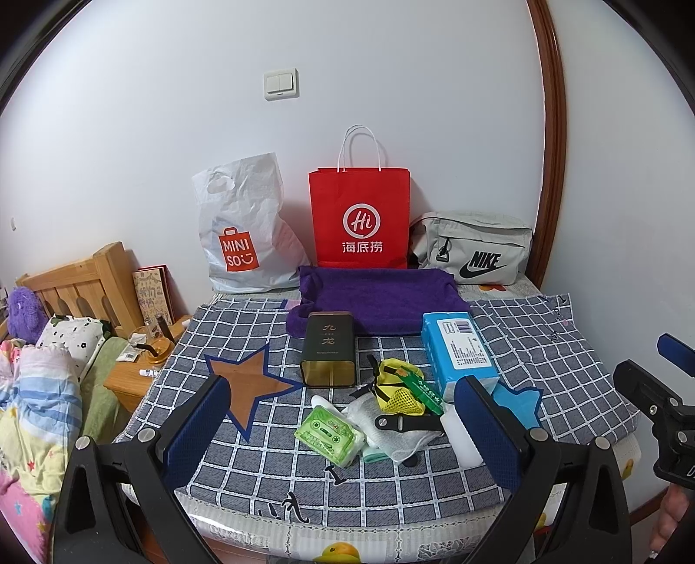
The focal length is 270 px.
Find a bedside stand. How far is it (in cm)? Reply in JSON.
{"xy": [124, 377], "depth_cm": 59.2}
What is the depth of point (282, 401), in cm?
38.0
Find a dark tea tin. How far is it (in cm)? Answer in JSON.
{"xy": [328, 347], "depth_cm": 38.9}
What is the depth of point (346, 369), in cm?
37.9
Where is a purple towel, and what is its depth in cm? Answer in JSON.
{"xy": [382, 299], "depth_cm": 59.7}
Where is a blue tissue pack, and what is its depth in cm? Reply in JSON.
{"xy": [458, 352], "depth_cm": 37.5}
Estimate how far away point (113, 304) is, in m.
0.726
